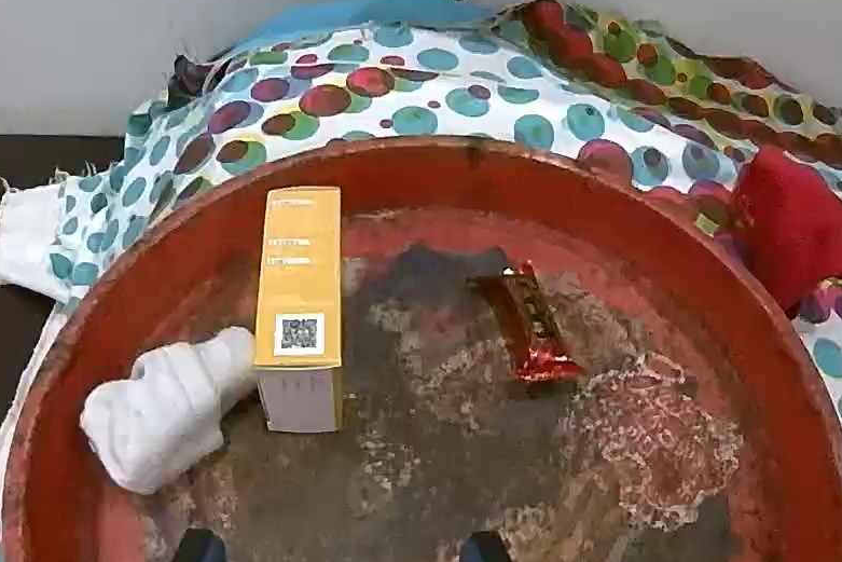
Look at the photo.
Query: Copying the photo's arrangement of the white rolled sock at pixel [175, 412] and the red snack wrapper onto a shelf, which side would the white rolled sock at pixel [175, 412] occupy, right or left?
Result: left
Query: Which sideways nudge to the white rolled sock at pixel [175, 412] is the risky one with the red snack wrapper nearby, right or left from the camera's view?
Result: right
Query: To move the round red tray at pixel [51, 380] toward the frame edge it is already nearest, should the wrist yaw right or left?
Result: right
